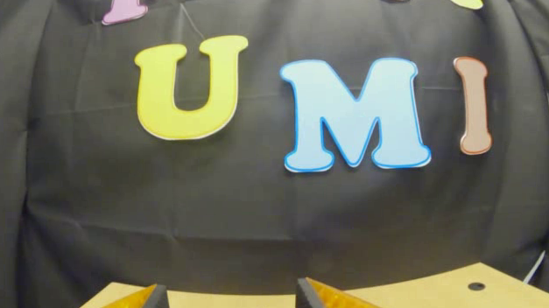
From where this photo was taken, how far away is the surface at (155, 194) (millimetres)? About 744 millimetres.
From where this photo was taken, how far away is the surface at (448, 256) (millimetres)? About 728 millimetres.
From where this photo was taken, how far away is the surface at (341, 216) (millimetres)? About 714 millimetres.
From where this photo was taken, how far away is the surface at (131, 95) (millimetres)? About 796 millimetres.
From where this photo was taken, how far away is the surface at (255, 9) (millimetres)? About 823 millimetres.
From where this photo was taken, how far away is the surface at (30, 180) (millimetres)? About 765 millimetres.
